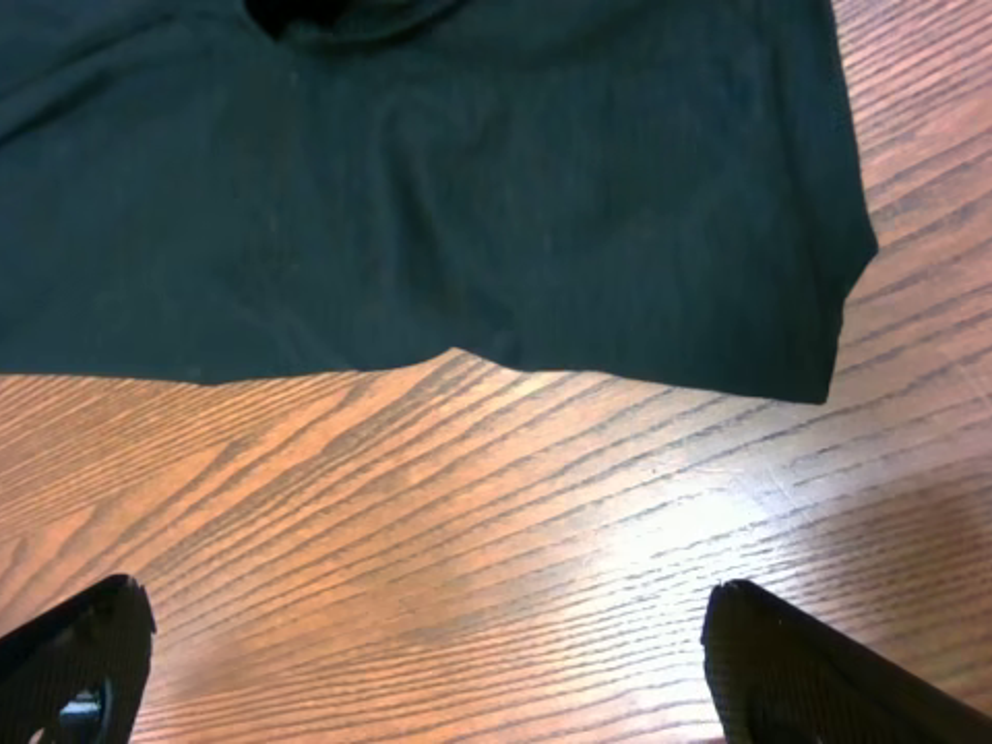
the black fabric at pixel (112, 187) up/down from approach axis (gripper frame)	up by 0.022 meters
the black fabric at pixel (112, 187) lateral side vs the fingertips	left
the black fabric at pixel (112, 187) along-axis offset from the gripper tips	0.231 meters
